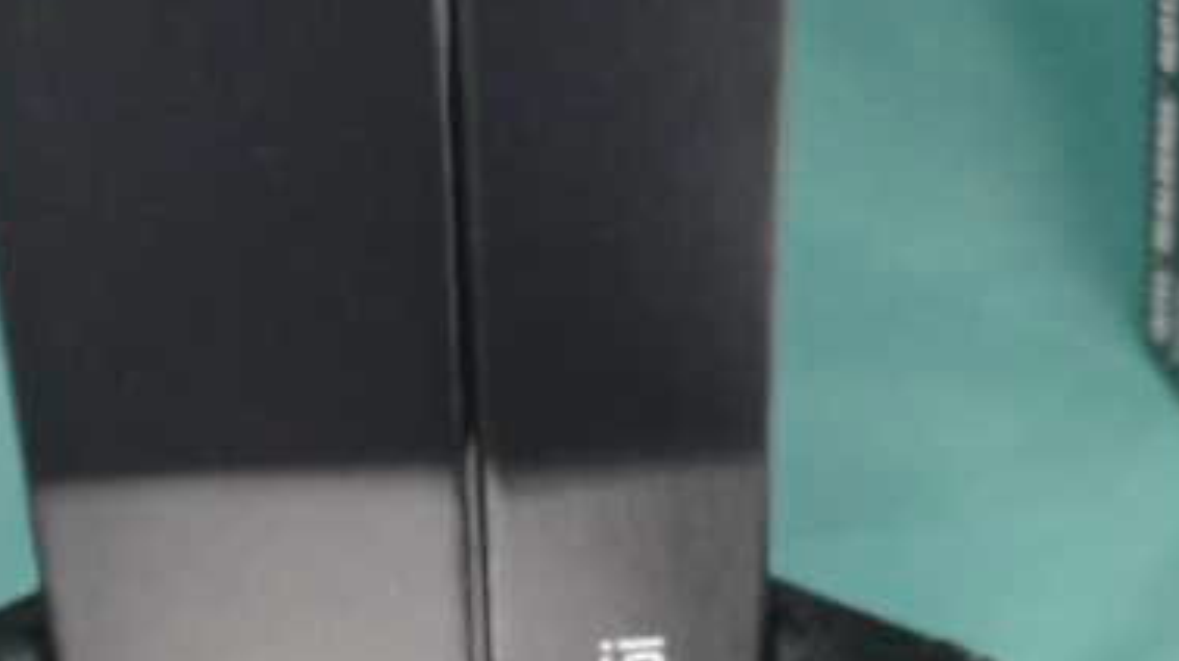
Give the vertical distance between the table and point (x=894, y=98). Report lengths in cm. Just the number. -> 0.0
